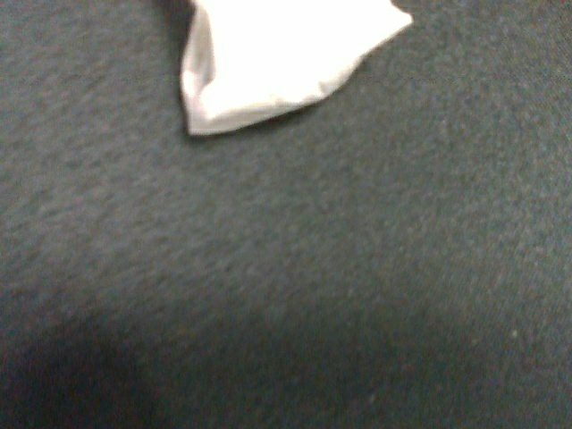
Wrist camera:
Q: Checking: how far is the spot at pixel <244, 165> from my camera right now?
1) 42.9 centimetres
2) 20.1 centimetres
3) 9.4 centimetres
A: 3)
Q: The spot at pixel <233, 115> from the spot at pixel <500, 377>, distance?
1) 12.8 centimetres
2) 1.5 centimetres
3) 3.0 centimetres
4) 6.2 centimetres
A: 4)
Q: Please tell me the depth of the spot at pixel <460, 300> as seen from the camera.
1) 19.9 centimetres
2) 29.1 centimetres
3) 13.6 centimetres
4) 9.3 centimetres
A: 4)
Q: distance from the spot at pixel <244, 165> to the spot at pixel <57, 28>?
1) 2.7 centimetres
2) 4.0 centimetres
A: 2)
Q: What's the straight distance from the spot at pixel <460, 300> over to the spot at pixel <325, 273>?
1) 2.3 centimetres
2) 1.2 centimetres
A: 1)
Q: the depth at the spot at pixel <233, 115>?
1) 8.3 centimetres
2) 5.5 centimetres
3) 12.6 centimetres
A: 1)
Q: At what distance from the camera does the spot at pixel <57, 28> appear?
1) 9.4 centimetres
2) 15.6 centimetres
A: 1)
Q: please estimate depth for the spot at pixel <325, 273>
1) 2.3 centimetres
2) 9.3 centimetres
3) 4.6 centimetres
4) 1.1 centimetres
A: 2)
